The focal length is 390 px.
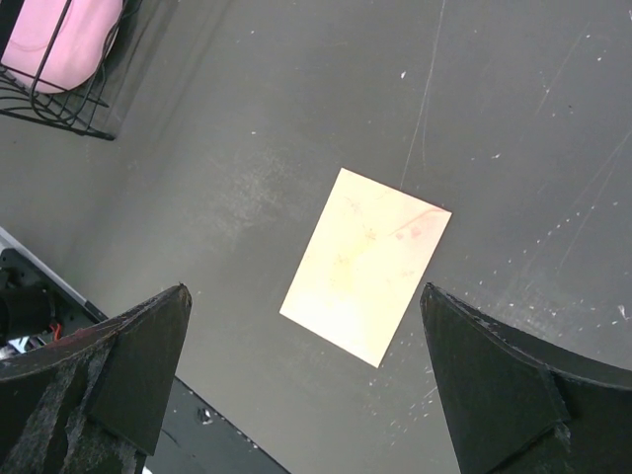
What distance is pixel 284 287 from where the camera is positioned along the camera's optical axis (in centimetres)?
40.1

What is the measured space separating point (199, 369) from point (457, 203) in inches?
12.87

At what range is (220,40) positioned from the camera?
419 millimetres

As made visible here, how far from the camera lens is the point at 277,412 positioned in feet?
1.33

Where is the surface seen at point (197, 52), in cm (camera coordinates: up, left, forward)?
(20.9, 13.3, 42.8)

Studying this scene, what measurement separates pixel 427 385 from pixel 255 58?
37.1 cm

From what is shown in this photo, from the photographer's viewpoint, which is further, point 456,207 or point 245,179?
point 245,179

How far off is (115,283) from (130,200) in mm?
104

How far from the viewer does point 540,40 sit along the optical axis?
324mm

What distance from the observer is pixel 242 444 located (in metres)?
0.42

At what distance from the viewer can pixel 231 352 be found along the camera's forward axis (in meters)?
0.42

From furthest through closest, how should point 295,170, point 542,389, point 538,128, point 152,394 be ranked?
1. point 295,170
2. point 538,128
3. point 152,394
4. point 542,389

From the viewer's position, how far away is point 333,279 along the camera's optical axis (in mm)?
383

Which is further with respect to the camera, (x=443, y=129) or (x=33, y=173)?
(x=33, y=173)

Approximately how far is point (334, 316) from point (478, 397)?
0.943 feet

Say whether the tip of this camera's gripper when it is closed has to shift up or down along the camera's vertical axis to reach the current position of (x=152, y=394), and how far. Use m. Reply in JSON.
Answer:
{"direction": "down", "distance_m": 0.025}

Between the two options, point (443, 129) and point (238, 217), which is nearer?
point (443, 129)

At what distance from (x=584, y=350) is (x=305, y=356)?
248mm

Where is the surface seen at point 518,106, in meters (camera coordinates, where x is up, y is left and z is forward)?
(0.116, -0.175, 0.330)

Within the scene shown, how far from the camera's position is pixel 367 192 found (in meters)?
0.37

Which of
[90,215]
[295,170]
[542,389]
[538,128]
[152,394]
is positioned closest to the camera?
[542,389]

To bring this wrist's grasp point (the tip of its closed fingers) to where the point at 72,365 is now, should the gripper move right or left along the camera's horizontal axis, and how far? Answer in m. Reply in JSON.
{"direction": "left", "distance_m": 0.044}

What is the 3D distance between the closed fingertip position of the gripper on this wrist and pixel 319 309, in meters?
0.24

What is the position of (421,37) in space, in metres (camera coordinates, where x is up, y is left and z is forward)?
(0.187, -0.097, 0.354)

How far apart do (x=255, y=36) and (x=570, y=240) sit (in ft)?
1.19

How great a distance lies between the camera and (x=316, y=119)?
0.39 m

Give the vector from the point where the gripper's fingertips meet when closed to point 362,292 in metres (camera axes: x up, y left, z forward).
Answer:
(-0.031, -0.049, 0.226)
